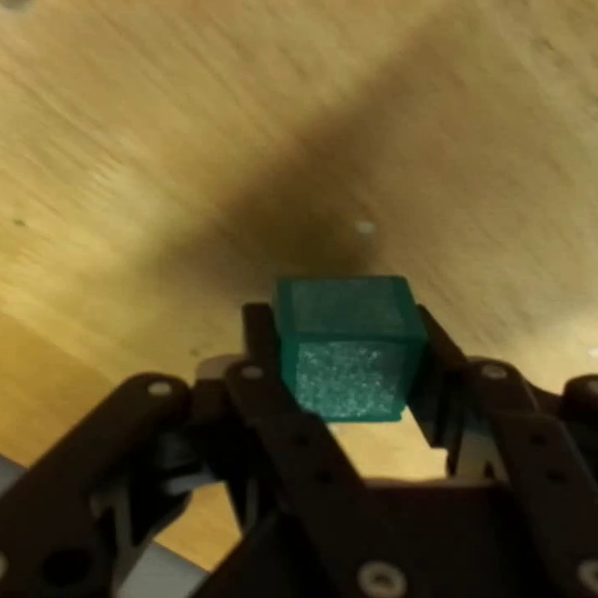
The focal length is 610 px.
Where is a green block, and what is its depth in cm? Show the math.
Pixel: (349, 378)
Opposite edges: (349, 277), (351, 422)
Size in pixels = √((351 - 349)² + (422 - 277)²) = 145 px
Physical size ≈ 3.7 cm
Distance from the camera = focal length · physical size / size in pixels = 610 · 3.7 / 145 = 15.6 cm
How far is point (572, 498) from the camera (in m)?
0.082
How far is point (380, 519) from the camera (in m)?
0.076
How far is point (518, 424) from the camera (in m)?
0.101
